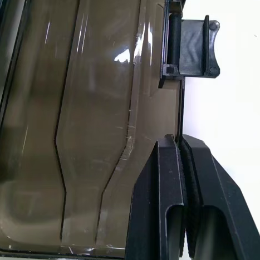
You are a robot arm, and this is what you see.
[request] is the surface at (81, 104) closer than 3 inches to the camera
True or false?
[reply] False
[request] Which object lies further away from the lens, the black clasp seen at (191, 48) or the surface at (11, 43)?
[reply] The surface at (11, 43)
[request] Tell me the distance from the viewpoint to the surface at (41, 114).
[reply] 4.8 inches
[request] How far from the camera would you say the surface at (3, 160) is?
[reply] 4.6 inches
